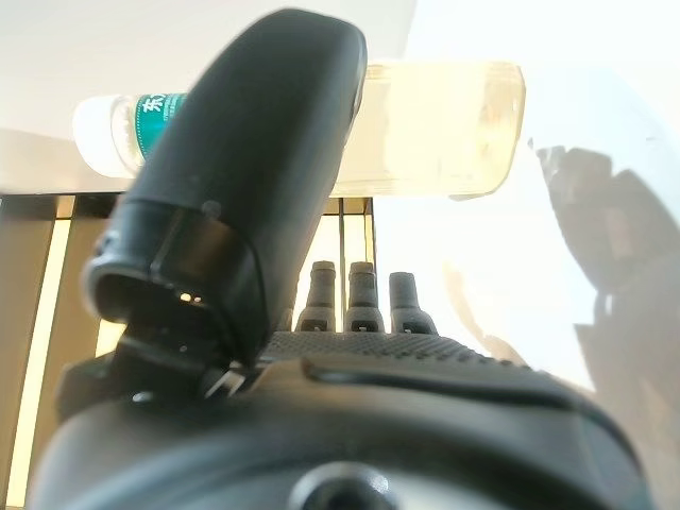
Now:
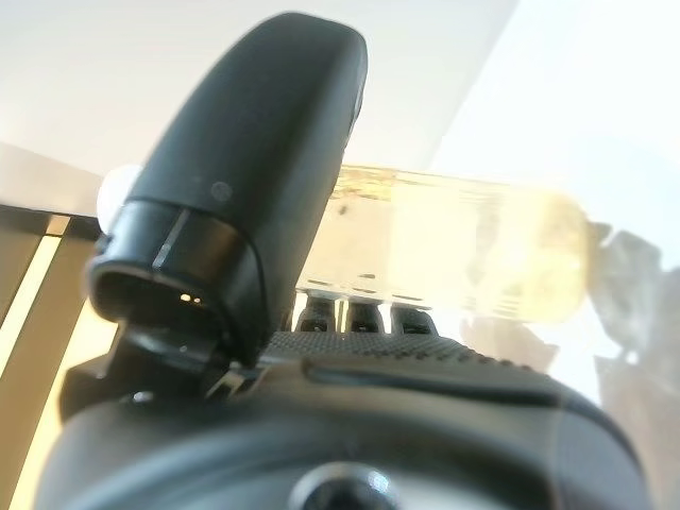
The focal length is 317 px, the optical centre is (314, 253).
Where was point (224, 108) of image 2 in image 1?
on the gripper
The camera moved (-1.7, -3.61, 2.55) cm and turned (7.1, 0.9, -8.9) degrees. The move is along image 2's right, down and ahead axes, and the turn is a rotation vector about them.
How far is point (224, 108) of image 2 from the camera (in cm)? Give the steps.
Match in image 1: it moves with the camera, so can't triangulate
Depth by eye ~ 5.8 cm
